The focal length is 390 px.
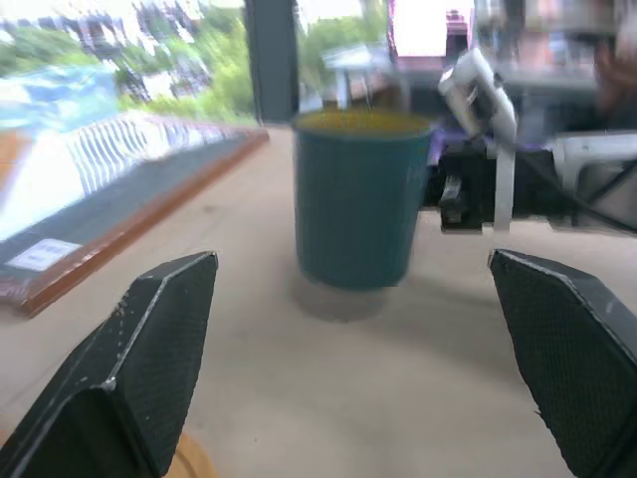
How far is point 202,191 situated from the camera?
43.9 centimetres

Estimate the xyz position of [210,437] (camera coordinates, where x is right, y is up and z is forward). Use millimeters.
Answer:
(-53, -96, 191)

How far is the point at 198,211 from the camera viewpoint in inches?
15.93

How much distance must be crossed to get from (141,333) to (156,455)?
2.1cm

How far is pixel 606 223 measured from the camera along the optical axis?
237 millimetres

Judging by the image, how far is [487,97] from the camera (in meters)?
0.221

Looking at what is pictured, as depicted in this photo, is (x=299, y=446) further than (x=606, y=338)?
Yes

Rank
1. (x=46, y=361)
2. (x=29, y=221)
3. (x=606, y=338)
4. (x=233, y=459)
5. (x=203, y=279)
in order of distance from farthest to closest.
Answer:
(x=29, y=221) > (x=46, y=361) > (x=233, y=459) > (x=203, y=279) > (x=606, y=338)

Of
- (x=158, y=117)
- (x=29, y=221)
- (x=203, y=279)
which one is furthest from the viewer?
(x=158, y=117)

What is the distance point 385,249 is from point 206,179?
278mm

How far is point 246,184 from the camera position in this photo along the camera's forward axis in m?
0.454

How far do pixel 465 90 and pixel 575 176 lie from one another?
0.087 meters

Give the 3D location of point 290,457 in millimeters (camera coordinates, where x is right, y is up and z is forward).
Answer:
(-13, -101, 183)

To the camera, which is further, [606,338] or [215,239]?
[215,239]

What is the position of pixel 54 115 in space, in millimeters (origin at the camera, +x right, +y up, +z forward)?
(-516, 247, 761)

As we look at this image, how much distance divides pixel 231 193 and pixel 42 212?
0.179 meters

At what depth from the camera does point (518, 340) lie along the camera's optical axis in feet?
0.288

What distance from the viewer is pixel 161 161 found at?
0.464 meters

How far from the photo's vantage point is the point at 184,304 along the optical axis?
0.259ft

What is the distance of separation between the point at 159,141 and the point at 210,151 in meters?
0.082

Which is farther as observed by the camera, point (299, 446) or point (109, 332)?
point (299, 446)

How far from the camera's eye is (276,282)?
29.6 cm

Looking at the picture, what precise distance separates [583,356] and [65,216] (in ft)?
1.331
